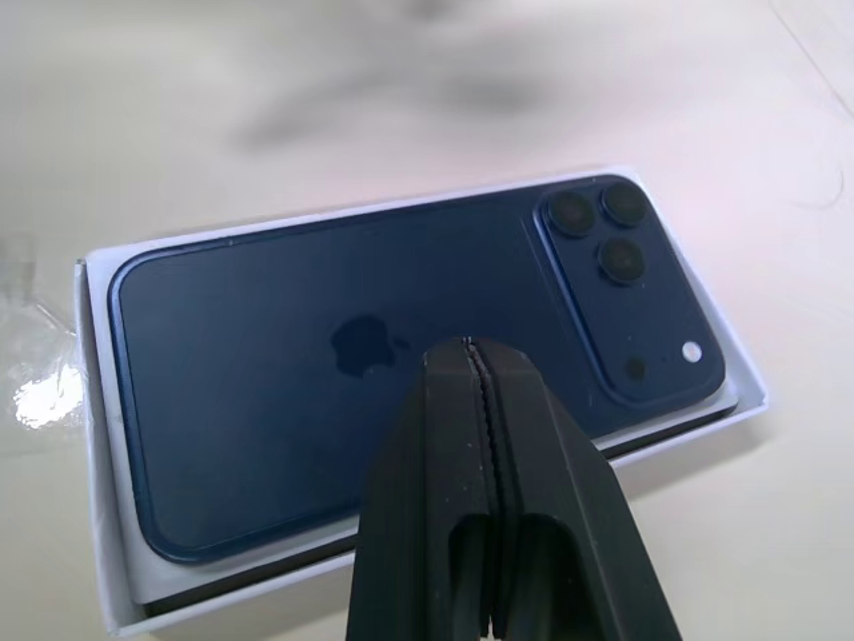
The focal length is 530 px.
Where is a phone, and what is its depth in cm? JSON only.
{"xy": [268, 347], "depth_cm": 11.8}
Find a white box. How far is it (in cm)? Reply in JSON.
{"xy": [126, 620], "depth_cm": 10.3}
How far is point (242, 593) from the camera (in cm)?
10.8
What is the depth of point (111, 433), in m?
0.110
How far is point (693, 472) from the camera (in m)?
0.151
